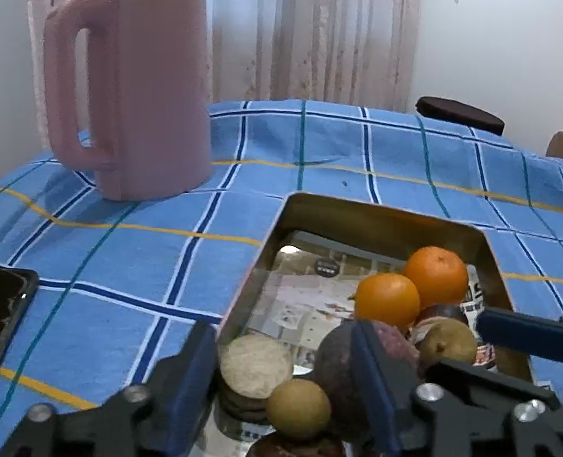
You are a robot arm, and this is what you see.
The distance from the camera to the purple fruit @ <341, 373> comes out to 0.125 metres.
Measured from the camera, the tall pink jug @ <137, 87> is 0.262 metres away.
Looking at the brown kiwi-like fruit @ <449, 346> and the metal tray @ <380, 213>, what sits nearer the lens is the brown kiwi-like fruit.
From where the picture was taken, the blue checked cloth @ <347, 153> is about 0.393 metres away.
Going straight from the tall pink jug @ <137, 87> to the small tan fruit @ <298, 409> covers 0.280 metres.
